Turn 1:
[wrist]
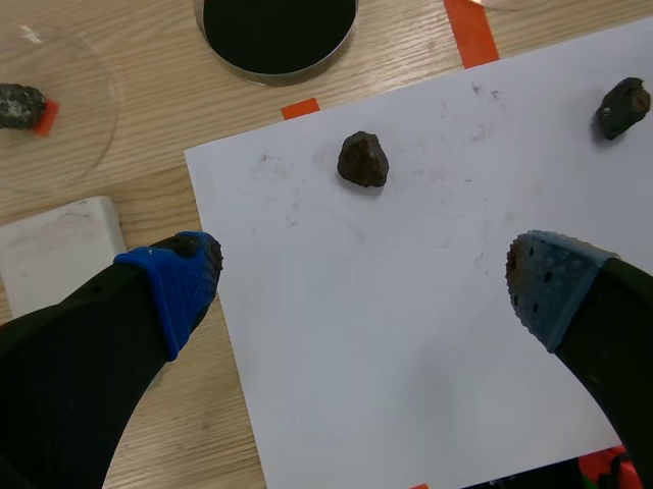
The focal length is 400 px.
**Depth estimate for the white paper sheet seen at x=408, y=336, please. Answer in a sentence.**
The camera sees the white paper sheet seen at x=408, y=336 at a depth of 20.8 cm.

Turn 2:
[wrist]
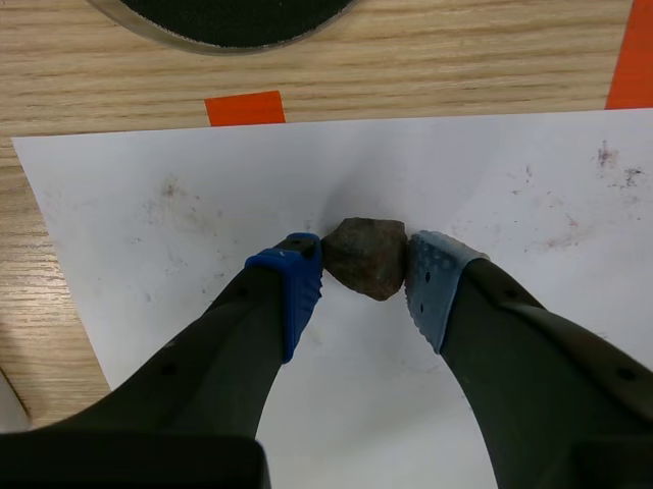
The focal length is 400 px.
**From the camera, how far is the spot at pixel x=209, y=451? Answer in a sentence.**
Seen from the camera, the spot at pixel x=209, y=451 lies at a depth of 5.0 cm.

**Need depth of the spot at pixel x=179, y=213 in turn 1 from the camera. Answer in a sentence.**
The depth of the spot at pixel x=179, y=213 in turn 1 is 21.6 cm.

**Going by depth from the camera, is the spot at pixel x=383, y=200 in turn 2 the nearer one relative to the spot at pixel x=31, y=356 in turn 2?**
yes

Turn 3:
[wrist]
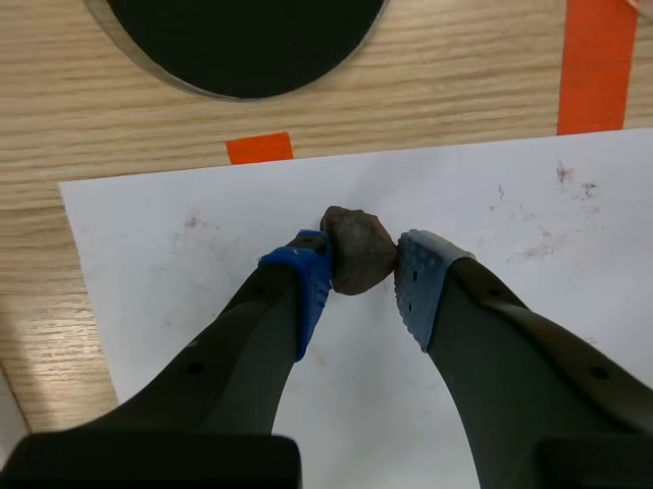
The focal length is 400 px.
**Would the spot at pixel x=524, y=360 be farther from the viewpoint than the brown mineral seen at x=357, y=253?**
no

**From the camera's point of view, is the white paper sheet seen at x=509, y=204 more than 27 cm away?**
no

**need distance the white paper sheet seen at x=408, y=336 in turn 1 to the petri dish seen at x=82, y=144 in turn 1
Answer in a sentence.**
The straight-line distance between the white paper sheet seen at x=408, y=336 in turn 1 and the petri dish seen at x=82, y=144 in turn 1 is 20.6 cm.

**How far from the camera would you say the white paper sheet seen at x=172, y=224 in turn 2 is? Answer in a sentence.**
The white paper sheet seen at x=172, y=224 in turn 2 has a depth from the camera of 12.1 cm.

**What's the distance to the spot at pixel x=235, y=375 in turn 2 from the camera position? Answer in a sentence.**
The distance from the camera to the spot at pixel x=235, y=375 in turn 2 is 8.5 cm.

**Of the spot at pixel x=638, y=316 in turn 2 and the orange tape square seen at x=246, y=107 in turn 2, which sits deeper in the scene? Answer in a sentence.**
Out of the spot at pixel x=638, y=316 in turn 2 and the orange tape square seen at x=246, y=107 in turn 2, the one further from the camera is the spot at pixel x=638, y=316 in turn 2.

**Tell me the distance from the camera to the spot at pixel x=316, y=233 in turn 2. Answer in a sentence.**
In camera coordinates, the spot at pixel x=316, y=233 in turn 2 has a depth of 12.1 cm.

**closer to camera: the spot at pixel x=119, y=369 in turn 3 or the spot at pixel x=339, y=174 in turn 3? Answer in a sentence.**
Looking at the spot at pixel x=119, y=369 in turn 3 and the spot at pixel x=339, y=174 in turn 3, what sits nearer the lens is the spot at pixel x=339, y=174 in turn 3.

